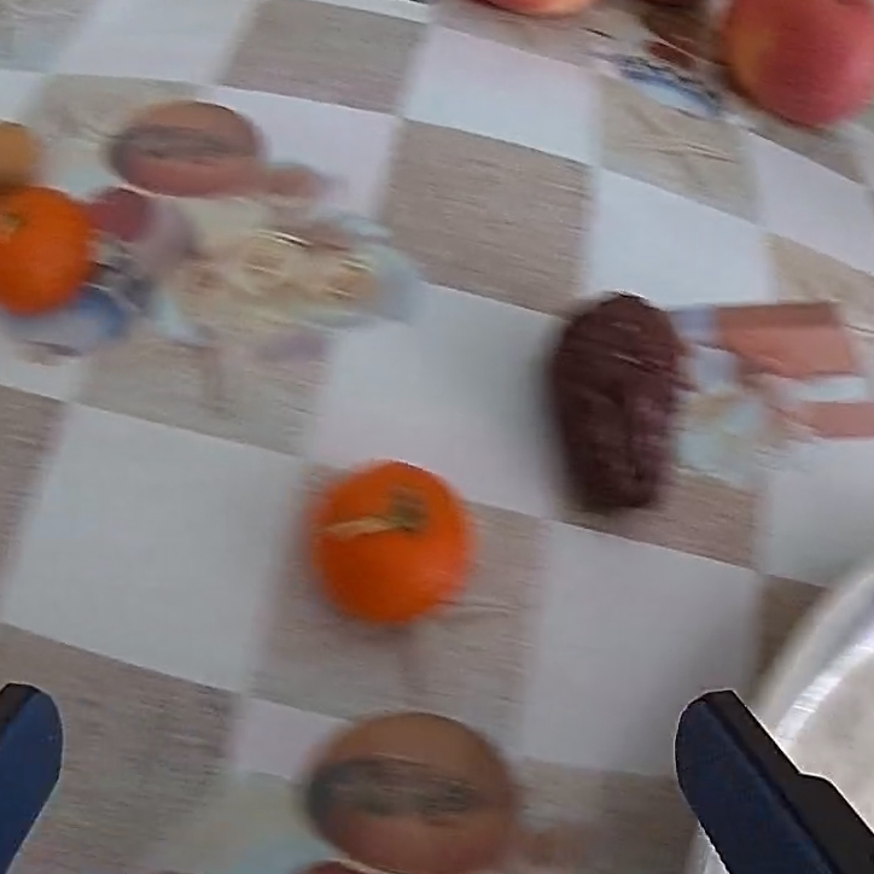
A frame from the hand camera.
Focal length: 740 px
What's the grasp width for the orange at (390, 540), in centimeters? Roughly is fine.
4 centimeters
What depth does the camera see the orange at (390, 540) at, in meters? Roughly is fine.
0.16 meters
